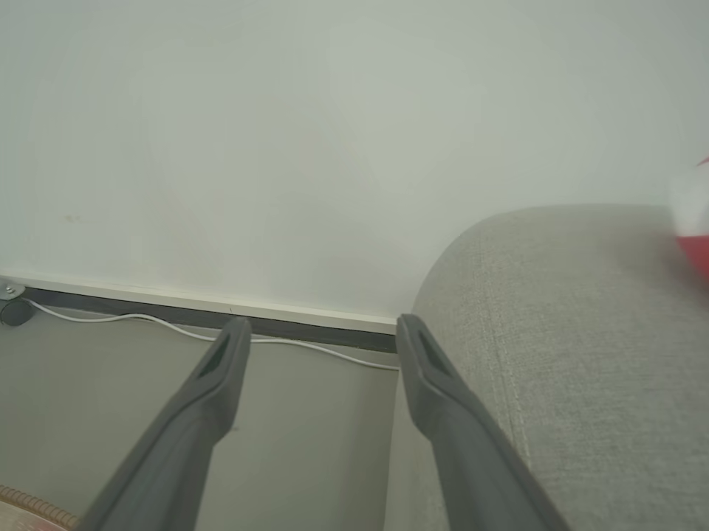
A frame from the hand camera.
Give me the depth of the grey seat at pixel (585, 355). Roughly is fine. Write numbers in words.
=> Seventeen centimetres.
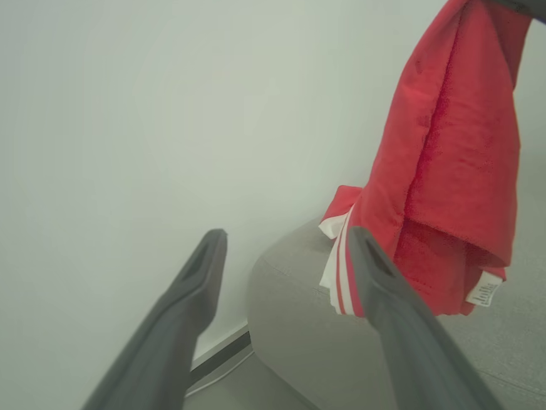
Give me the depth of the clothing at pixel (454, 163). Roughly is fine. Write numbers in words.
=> Eighteen centimetres.
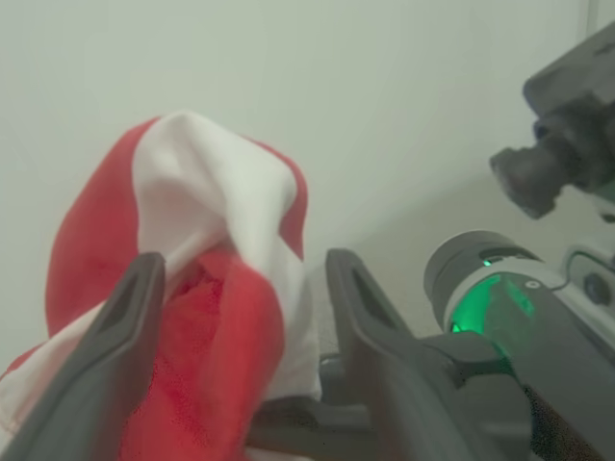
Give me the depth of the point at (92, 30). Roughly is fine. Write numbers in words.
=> Fifty-two centimetres.
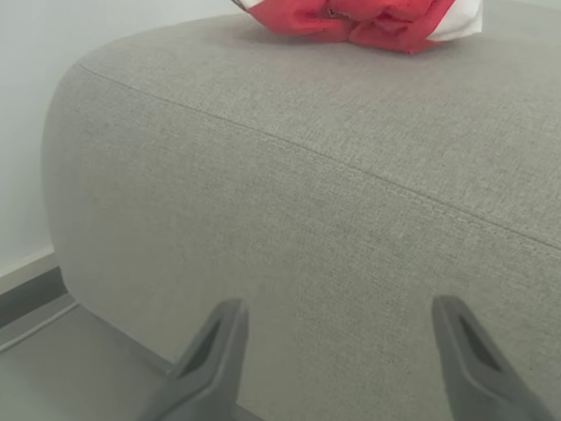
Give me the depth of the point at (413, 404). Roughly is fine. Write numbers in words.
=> Twenty-six centimetres.
